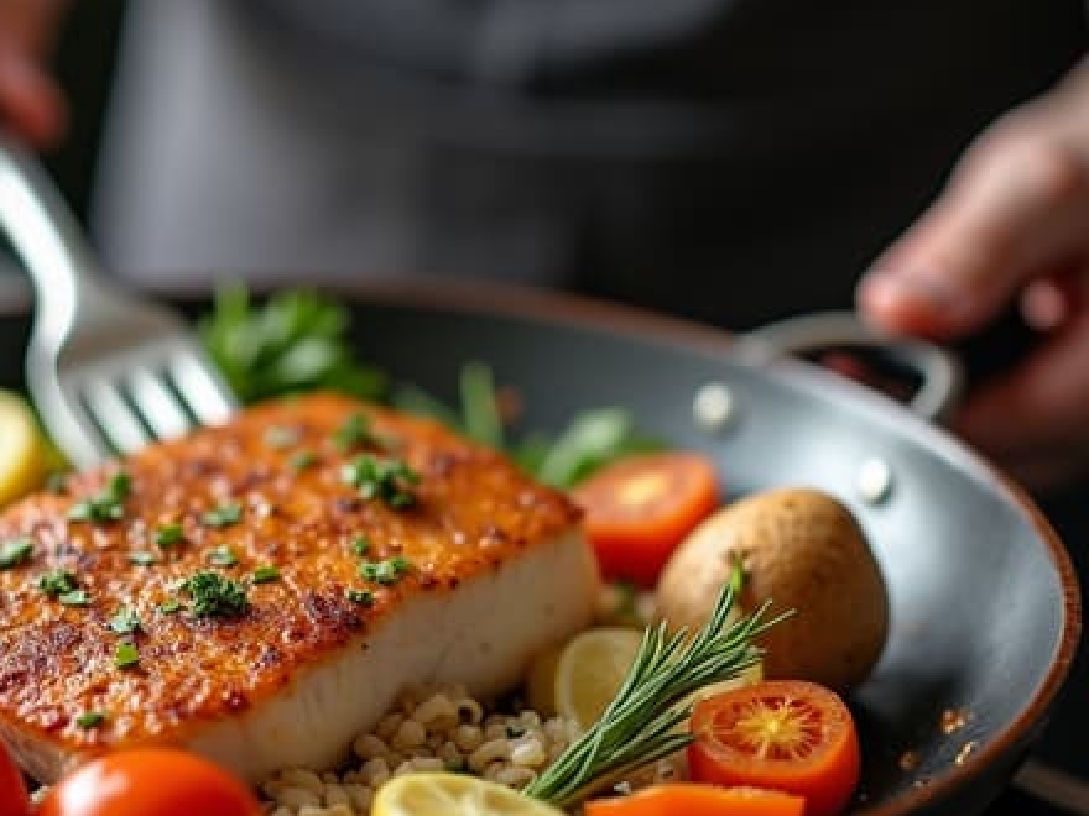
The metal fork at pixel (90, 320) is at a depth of 80.6 centimeters.
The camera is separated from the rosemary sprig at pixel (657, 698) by 64.6 centimeters.
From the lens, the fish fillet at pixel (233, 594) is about 67.3 centimeters away.
